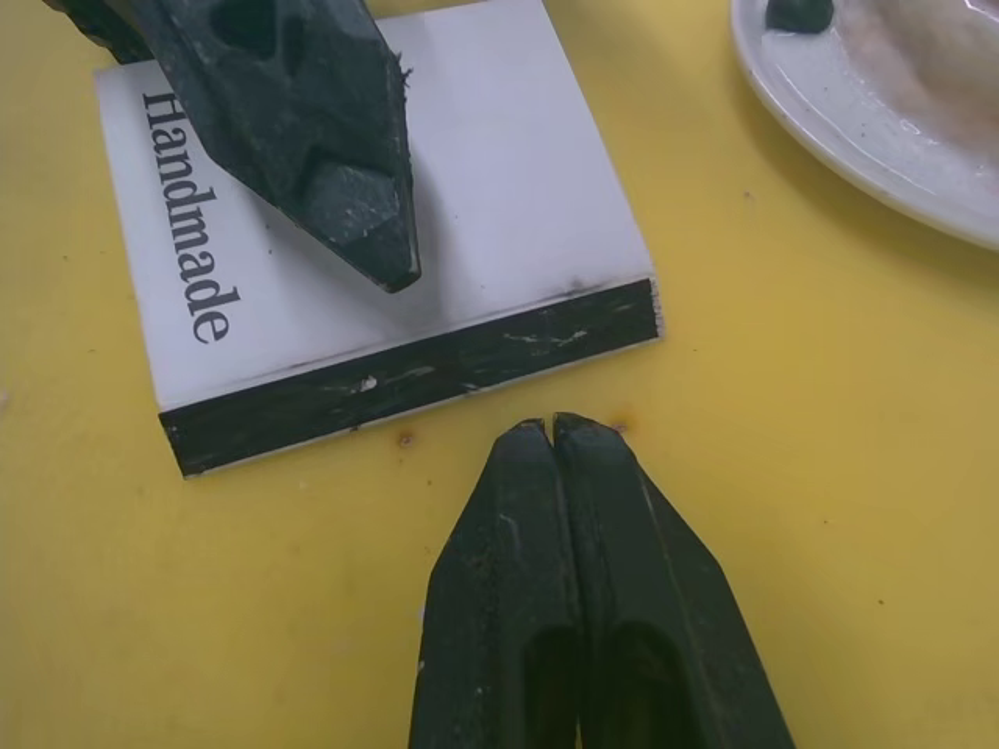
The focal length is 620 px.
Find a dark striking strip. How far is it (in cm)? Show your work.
Location: (341, 397)
Opposite edges: (173, 445), (654, 305)
Size in pixels = √((654 − 173)² + (445 − 305)²) = 501 px
Physical size ≈ 8.5 cm
Distance from the camera = focal length × physical size ÷ size in pixels = 620 × 8.5 ÷ 501 = 10.5 cm
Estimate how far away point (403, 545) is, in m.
0.09
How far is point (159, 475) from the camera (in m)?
0.10
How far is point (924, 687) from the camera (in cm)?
8.9
